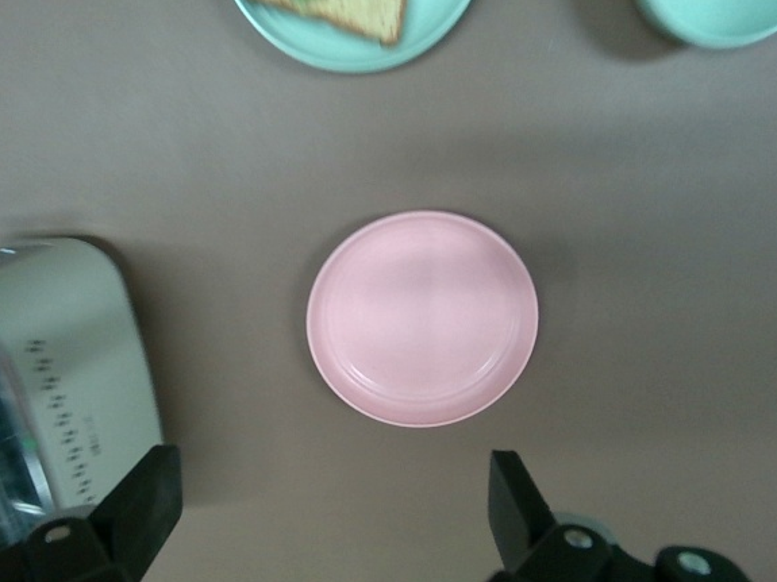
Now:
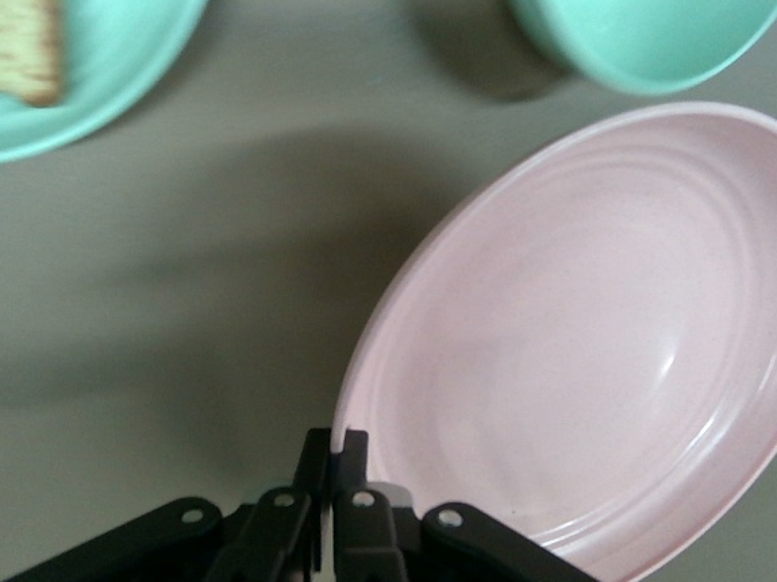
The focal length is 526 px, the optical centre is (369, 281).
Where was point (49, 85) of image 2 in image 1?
[394, 35]
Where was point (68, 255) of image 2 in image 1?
[377, 129]
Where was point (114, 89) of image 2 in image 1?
[420, 41]
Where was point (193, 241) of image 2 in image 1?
[439, 129]
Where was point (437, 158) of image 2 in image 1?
[584, 95]
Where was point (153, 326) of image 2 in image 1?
[409, 176]
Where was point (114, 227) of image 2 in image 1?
[401, 116]
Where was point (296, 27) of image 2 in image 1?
[511, 15]
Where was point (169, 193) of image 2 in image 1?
[432, 101]
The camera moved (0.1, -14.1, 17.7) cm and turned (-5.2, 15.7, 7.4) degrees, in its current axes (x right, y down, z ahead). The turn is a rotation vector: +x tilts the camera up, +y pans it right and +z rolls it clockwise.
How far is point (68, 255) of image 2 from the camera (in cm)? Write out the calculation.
Match in image 1: (377, 129)
Lens distortion: small
Without the rotation = (377, 129) rotated by (5.2, -15.7, -7.4) degrees = (203, 78)
Disparity in y = 78 - 255 = -177 px
Pixels from centre = 78 - 281 = -203 px
Depth = (focal length * move down - pixels from centre * move ahead) / disparity = (526 * (-14.1) - (-203) * 17.7) / (-177) = (-7416.6 - (-3593.1)) / (-177) = -3823.5 / (-177) = 21.6 cm
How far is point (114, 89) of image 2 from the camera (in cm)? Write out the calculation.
Match in image 1: (420, 41)
Lens distortion: small
Without the rotation = (420, 41) rotated by (5.2, -15.7, -7.4) degrees = (237, -20)
Disparity in x = 237 - 114 = 123 px
Pixels from centre = 237 - 369 = -132 px
Depth = (focal length * move right - pixels from centre * move ahead) / disparity = (526 * 0.1 - (-132) * 17.7) / 123 = (52.6 - (-2336.4)) / 123 = 2389 / 123 = 19.4 cm
